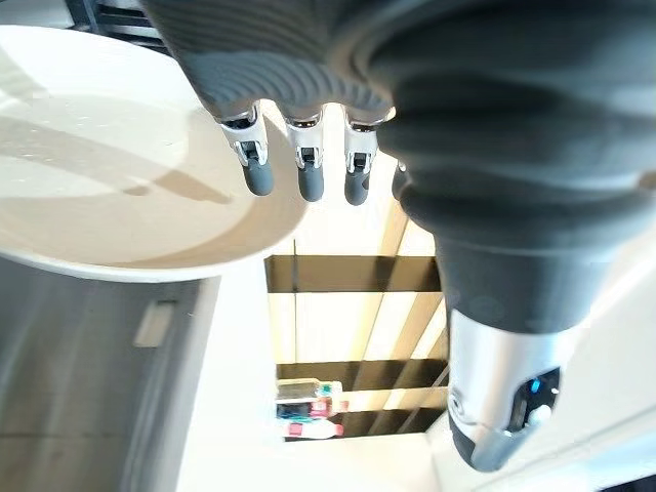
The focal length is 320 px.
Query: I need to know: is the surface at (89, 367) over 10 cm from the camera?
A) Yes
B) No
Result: A) Yes
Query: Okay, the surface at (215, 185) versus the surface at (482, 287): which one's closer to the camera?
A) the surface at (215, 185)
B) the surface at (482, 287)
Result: B) the surface at (482, 287)
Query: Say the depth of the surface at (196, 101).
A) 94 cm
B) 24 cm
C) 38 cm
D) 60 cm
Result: B) 24 cm
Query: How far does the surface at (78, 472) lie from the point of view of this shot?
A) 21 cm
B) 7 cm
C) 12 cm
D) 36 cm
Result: A) 21 cm
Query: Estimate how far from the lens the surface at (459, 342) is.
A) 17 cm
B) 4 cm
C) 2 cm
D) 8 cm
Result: D) 8 cm
